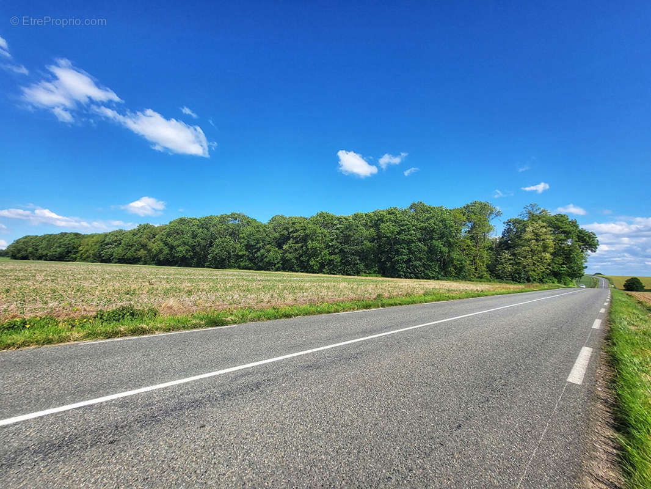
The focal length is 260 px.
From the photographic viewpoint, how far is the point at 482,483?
6.51ft

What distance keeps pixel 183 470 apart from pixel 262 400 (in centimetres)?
117

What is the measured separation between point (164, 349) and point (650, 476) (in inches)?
251

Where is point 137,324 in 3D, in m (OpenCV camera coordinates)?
(-4.77, 2.02, 6.46)

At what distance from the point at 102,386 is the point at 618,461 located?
5.67 m

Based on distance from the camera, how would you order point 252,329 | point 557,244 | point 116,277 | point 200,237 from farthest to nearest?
point 200,237 > point 557,244 > point 116,277 > point 252,329

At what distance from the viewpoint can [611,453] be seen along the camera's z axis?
2377mm

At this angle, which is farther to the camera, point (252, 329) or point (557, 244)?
point (557, 244)

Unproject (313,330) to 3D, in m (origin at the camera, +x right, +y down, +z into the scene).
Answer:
(-0.31, 2.24, 6.64)

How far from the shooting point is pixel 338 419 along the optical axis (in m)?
2.74

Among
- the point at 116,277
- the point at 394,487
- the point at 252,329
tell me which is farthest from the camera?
the point at 116,277

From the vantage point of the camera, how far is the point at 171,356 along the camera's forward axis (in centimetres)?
455

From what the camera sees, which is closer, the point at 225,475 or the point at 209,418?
the point at 225,475

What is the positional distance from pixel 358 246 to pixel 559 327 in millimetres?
46231

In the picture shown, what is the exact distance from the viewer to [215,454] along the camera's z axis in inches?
85.1

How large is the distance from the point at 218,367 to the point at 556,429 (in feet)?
14.3

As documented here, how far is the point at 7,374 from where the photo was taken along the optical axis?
366cm

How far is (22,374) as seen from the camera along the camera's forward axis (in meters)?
3.65

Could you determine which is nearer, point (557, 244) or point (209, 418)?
point (209, 418)

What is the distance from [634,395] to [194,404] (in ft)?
18.2

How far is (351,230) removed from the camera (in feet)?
181

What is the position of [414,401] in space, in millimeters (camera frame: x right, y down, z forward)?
(1106, 1949, 3180)

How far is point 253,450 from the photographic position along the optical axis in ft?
7.32
